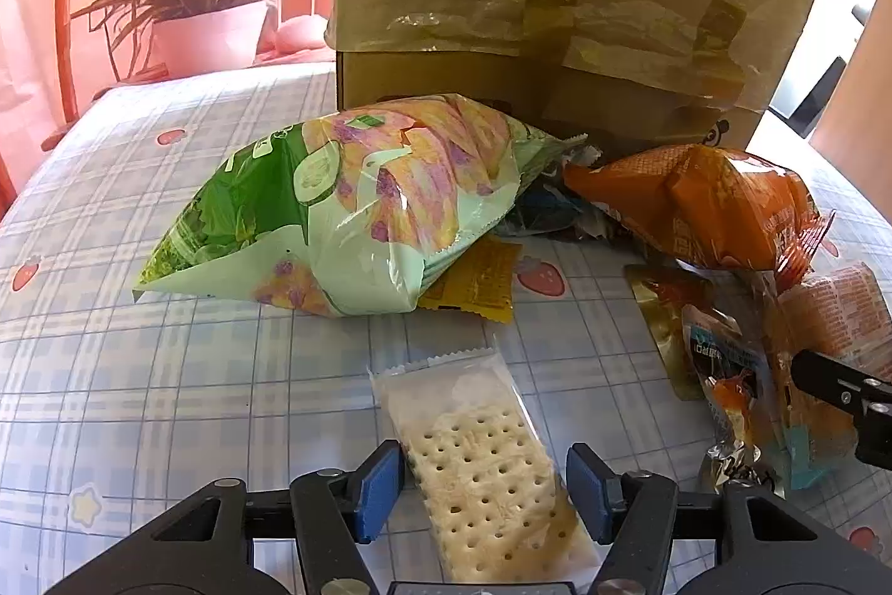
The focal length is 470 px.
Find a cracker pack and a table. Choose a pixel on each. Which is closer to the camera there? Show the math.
Cracker pack: pixel (486, 470), depth ~ 14.4 cm
Table: pixel (179, 389), depth ~ 16.8 cm
Depths: 14.4 < 16.8
Answer: cracker pack
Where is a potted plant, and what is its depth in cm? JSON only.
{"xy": [204, 13], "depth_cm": 36.2}
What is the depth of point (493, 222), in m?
0.15
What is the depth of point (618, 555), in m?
0.07
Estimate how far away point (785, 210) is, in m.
0.18
